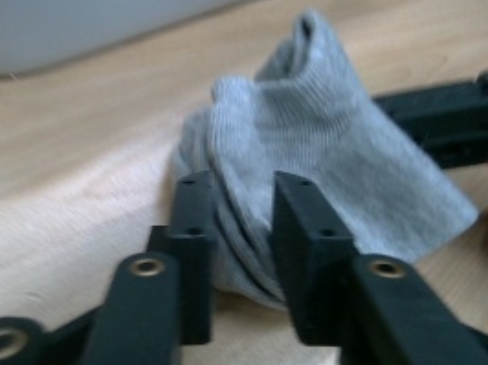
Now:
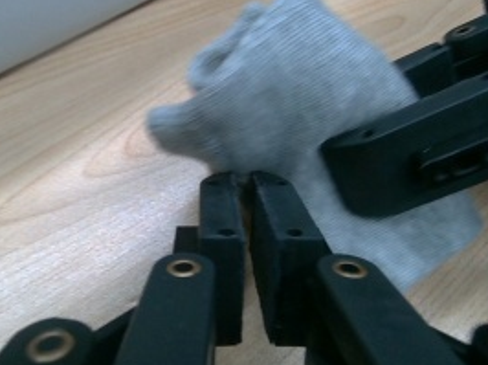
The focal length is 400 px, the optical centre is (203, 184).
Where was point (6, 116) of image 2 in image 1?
[91, 95]
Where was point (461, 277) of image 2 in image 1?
[462, 288]
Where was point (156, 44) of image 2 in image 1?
[218, 54]
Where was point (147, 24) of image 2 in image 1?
[208, 34]
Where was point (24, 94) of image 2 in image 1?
[105, 78]
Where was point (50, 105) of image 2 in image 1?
[130, 92]
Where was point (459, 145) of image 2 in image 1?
moved
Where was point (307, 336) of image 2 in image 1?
on the gripper
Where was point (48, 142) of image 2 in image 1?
[132, 126]
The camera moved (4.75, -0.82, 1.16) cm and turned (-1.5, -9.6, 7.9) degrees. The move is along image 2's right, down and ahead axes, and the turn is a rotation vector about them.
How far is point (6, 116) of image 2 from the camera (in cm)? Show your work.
Match in image 1: (91, 95)
Lens distortion: small
Without the rotation = (91, 95) rotated by (1.5, 9.6, -7.9) degrees = (149, 98)
Disparity in x = 149 - 6 = 143 px
Pixels from centre = 149 - 203 = -54 px
Depth = (focal length · move right - pixels from centre · move ahead) / disparity = (400 · 4.75 - (-54) · 1.16) / 143 = (1900 - (-62.64)) / 143 = 1962.64 / 143 = 13.7 cm
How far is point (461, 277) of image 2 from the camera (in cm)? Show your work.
Match in image 1: (462, 288)
Lens distortion: small
Without the rotation = (462, 288) rotated by (1.5, 9.6, -7.9) degrees = (581, 244)
Disparity in x = 581 - 461 = 120 px
Pixels from centre = 581 - 203 = 378 px
Depth = (focal length · move right - pixels from centre · move ahead) / disparity = (400 · 4.75 - 378 · 1.16) / 120 = (1900 - 438.48) / 120 = 1461.52 / 120 = 12.2 cm
